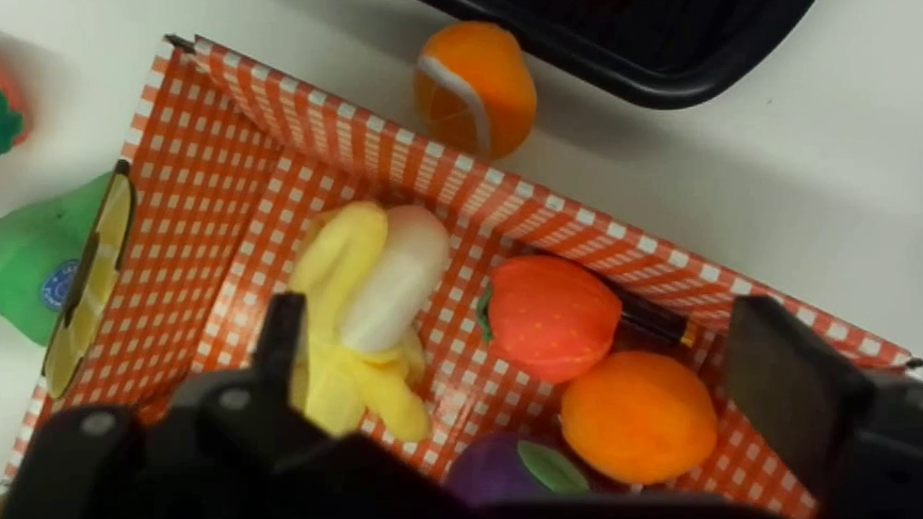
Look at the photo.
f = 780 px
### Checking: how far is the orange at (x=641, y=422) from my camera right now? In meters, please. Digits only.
0.294

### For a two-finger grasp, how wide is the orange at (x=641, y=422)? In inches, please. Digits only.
2.1

